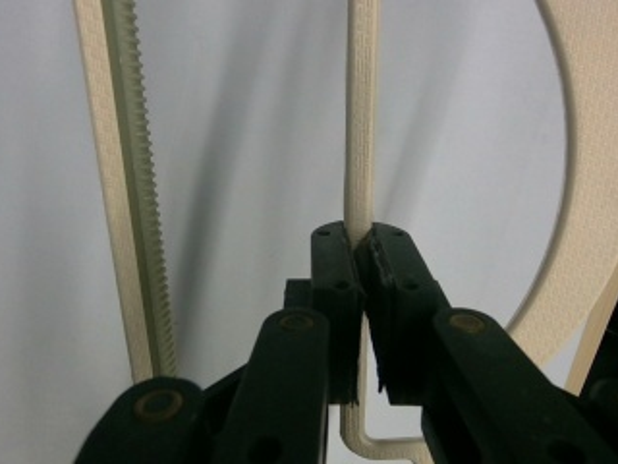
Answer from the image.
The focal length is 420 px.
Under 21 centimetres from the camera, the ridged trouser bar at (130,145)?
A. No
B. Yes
B. Yes

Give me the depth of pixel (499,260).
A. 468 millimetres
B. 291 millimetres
B. 291 millimetres

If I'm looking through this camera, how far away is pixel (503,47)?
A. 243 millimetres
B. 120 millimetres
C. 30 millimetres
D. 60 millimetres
A. 243 millimetres

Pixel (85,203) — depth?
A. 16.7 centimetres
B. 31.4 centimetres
A. 16.7 centimetres

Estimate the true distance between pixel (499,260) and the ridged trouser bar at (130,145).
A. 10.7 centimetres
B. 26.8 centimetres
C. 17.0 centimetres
B. 26.8 centimetres

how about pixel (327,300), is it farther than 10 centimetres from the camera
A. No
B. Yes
A. No

